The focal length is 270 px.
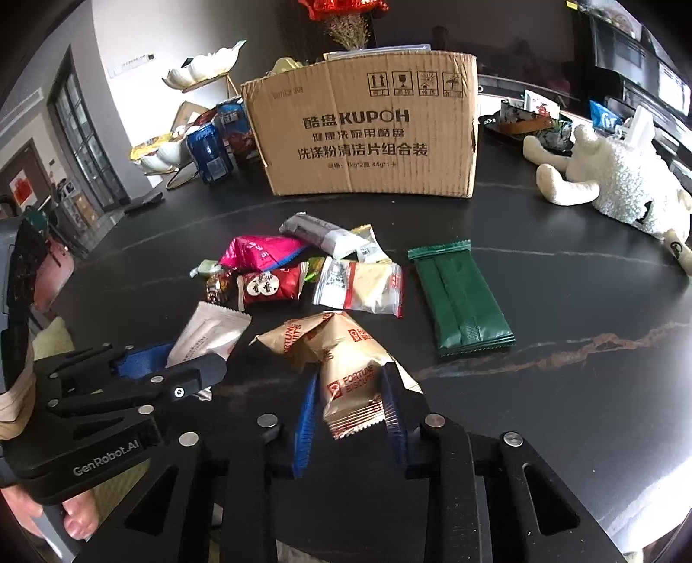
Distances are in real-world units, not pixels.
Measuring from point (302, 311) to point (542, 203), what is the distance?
28.6 cm

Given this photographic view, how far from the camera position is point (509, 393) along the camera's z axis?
130mm

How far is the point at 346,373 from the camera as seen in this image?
10.8 cm

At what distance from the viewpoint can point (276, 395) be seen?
156mm

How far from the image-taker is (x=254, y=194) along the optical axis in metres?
0.339

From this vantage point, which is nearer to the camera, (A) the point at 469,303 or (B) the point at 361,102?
(A) the point at 469,303

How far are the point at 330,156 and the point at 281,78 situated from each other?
10.0 cm

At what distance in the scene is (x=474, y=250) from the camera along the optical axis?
205mm

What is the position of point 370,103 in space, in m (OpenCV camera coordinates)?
(0.018, -0.174, 0.191)

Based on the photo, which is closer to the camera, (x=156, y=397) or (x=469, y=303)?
(x=156, y=397)

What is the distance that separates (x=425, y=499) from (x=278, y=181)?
0.326 m

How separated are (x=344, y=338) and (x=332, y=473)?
0.253ft

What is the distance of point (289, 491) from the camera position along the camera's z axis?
0.117m

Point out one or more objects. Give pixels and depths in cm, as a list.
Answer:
- flat pack [457,298]: 16.6 cm
- black worktop [541,389]: 12.6 cm
- cardboard box [367,142]: 22.5 cm
- fortune biscuit bag [341,359]: 11.0 cm

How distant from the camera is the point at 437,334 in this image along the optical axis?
6.22 inches

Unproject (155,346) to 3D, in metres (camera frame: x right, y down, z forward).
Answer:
(-0.126, 0.031, 0.137)

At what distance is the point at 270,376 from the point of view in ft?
0.542

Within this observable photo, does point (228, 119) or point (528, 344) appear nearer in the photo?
point (528, 344)
